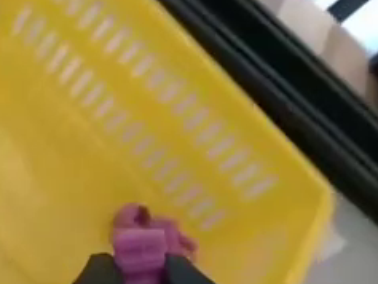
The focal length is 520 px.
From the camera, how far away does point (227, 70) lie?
0.30m

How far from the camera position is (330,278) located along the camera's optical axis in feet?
0.88

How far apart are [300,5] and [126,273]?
34.9 centimetres

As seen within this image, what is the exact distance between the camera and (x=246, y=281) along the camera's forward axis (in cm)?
17.3

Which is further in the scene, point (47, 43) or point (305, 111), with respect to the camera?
point (305, 111)

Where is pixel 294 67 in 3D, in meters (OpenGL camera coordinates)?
(0.061, 0.044, -0.334)

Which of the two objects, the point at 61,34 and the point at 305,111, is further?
the point at 305,111

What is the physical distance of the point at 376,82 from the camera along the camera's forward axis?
1.381 feet

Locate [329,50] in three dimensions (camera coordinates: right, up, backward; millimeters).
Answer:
(97, 64, -398)

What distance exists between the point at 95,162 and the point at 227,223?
0.06m

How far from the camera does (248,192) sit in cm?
19.9

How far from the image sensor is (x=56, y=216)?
0.597 ft

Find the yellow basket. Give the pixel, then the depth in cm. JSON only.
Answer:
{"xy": [41, 109], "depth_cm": 20.4}

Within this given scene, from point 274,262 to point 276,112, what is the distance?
0.15 metres

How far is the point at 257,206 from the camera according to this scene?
199mm

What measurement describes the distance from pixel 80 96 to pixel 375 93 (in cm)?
26.7

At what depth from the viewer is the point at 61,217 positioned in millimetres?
183
